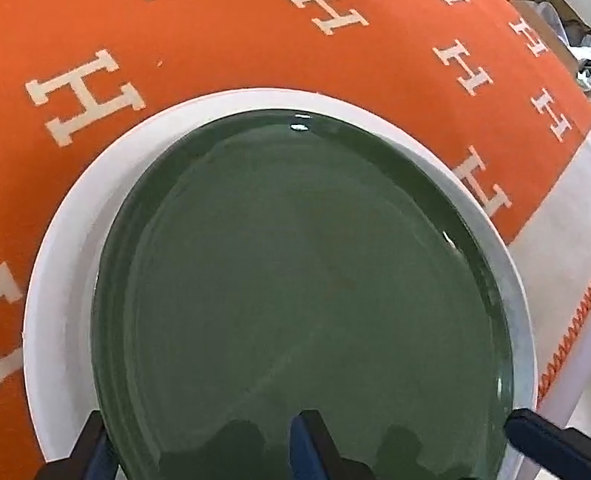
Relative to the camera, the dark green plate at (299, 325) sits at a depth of 0.140 m.
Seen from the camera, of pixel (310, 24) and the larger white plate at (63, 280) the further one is pixel (310, 24).
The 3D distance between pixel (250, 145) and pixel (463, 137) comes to 0.175 m.
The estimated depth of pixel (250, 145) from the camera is 0.154 m.
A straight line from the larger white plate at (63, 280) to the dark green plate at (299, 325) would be 0.078 m long.
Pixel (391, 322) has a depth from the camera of 0.158 m.
